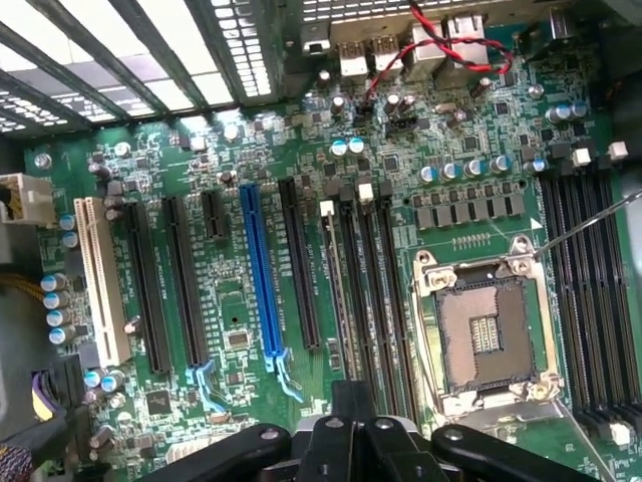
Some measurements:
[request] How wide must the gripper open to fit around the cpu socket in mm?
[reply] roughly 79mm
